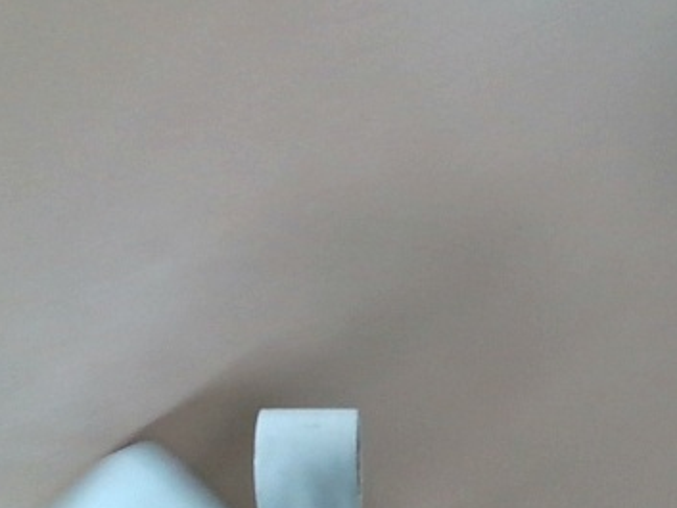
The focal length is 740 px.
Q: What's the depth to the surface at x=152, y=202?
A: Somewhere near 38.8cm.
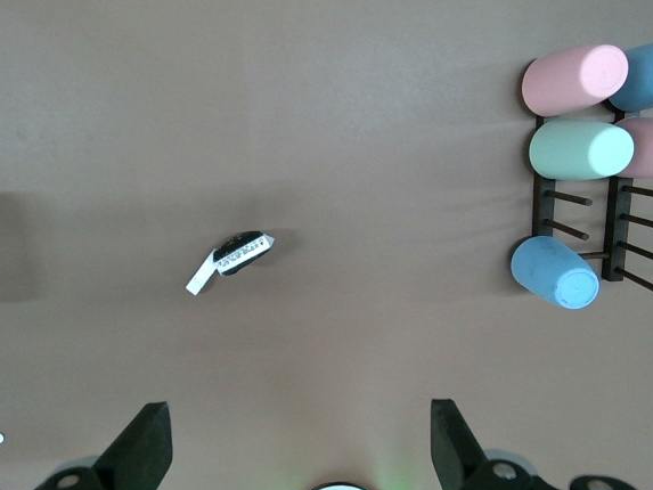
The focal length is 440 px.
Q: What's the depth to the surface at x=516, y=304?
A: Somewhere near 65.6cm.
